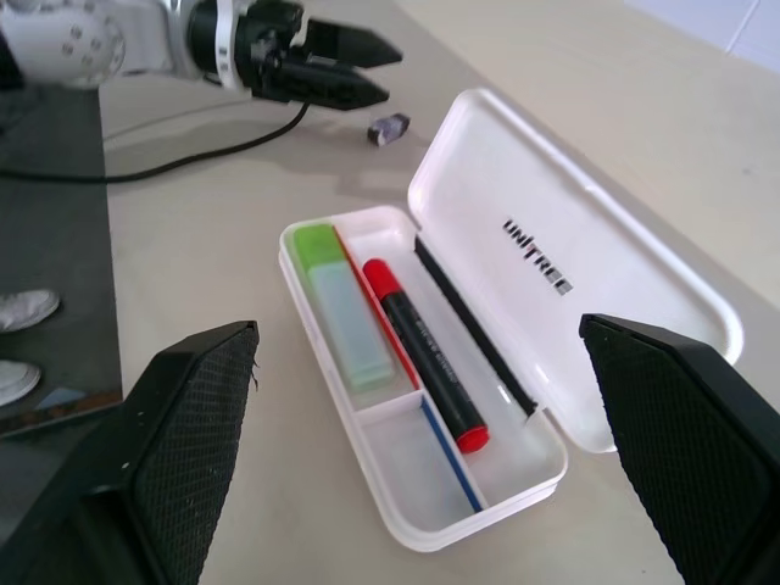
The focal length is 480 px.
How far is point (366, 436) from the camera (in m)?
0.229
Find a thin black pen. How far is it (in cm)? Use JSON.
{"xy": [471, 329], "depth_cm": 26.9}
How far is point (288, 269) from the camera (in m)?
0.286
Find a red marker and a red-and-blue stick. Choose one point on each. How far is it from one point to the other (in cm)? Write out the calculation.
Red marker: at (427, 360), depth ≈ 24.4 cm
Red-and-blue stick: at (452, 460), depth ≈ 21.8 cm
Difference in the image plane ≈ 4.3 cm
Depth difference = 24.4 - 21.8 = 2.6 cm
Total distance = sqrt(difference in the image plane^2 + depth difference^2) = sqrt(4.3^2 + 2.6^2) = 5.0 cm
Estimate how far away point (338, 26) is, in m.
0.326
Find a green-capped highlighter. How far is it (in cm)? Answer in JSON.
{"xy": [343, 299], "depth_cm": 26.8}
